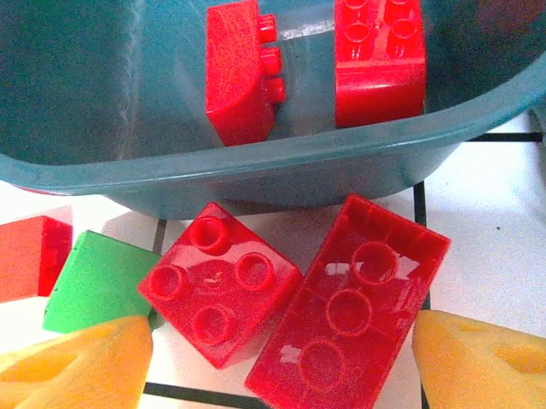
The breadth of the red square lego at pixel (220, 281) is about 3.3 centimeters.
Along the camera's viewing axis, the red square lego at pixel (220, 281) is 8.6 centimeters out.
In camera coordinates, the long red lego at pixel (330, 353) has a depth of 8.8 centimeters.
